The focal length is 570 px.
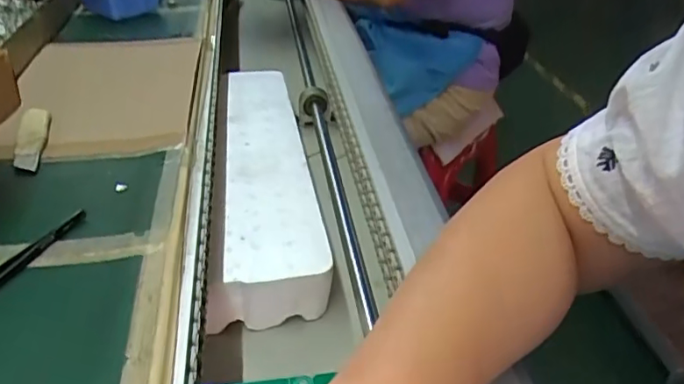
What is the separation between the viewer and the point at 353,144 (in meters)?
0.558

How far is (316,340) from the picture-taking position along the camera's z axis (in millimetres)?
507

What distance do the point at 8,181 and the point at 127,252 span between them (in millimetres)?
168

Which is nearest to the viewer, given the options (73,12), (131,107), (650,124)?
(650,124)

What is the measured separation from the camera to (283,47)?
1.329m

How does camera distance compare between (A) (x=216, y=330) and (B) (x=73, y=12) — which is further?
(B) (x=73, y=12)

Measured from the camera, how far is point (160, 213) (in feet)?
1.389

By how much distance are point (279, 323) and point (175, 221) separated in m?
0.134

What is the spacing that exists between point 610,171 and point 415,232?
0.538ft

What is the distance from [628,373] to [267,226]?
970 mm

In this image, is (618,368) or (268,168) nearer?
(268,168)

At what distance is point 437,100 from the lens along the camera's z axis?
1016 mm

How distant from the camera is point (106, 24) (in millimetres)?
867

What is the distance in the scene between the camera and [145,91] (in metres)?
0.736

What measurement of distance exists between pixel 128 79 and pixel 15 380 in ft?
1.636

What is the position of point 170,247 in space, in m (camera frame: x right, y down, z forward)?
(-0.117, 0.038, 0.393)

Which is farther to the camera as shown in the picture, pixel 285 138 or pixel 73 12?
pixel 73 12

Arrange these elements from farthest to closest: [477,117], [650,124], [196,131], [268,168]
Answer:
[477,117] > [268,168] > [196,131] > [650,124]

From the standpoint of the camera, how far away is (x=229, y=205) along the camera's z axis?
0.542 meters

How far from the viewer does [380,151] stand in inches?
20.42

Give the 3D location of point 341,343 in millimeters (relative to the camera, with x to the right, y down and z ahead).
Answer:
(0, 136, 515)

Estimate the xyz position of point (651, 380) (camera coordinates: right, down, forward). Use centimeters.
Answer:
(62.6, 38.1, 115.8)

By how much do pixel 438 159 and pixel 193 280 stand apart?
2.762 ft
